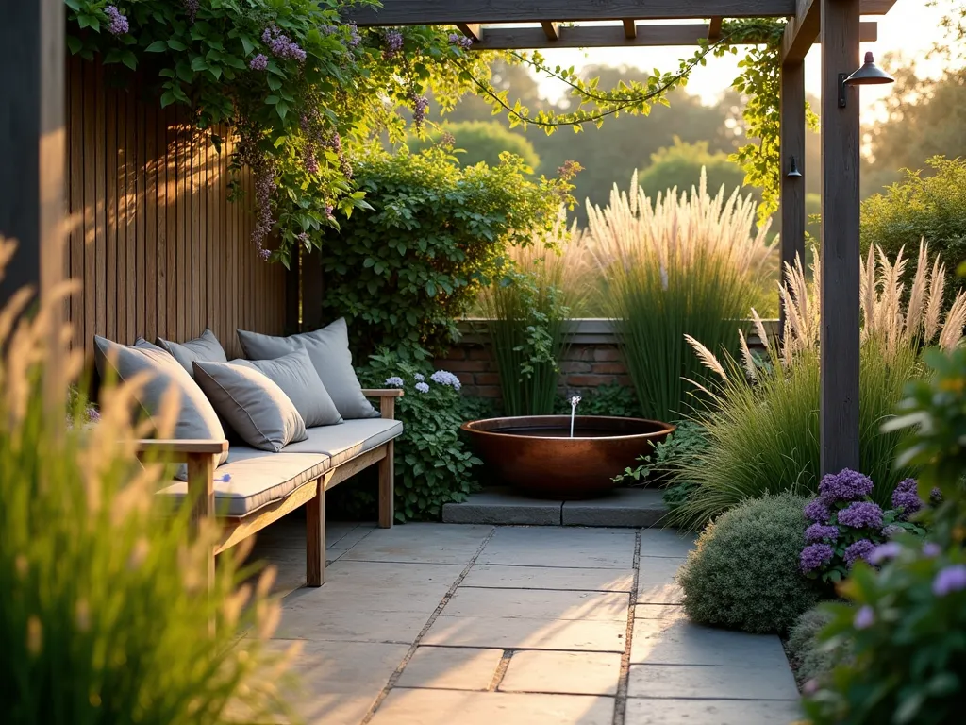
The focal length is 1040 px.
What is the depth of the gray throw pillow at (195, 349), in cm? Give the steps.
Endpoints: (156, 338), (227, 361)
Actual size: about 29.9 cm
Apparent size = sqrt((227 - 156)^2 + (361 - 338)^2) = 75 px
Distance = focal length * actual size / apparent size = 1040 * 29.9 / 75 = 414.6 cm
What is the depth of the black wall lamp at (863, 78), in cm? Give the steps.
Endpoints: (838, 105), (893, 78)
Actual size: about 20.1 cm
Apparent size = sqrt((893 - 838)^2 + (105 - 78)^2) = 61 px
Distance = focal length * actual size / apparent size = 1040 * 20.1 / 61 = 342.7 cm
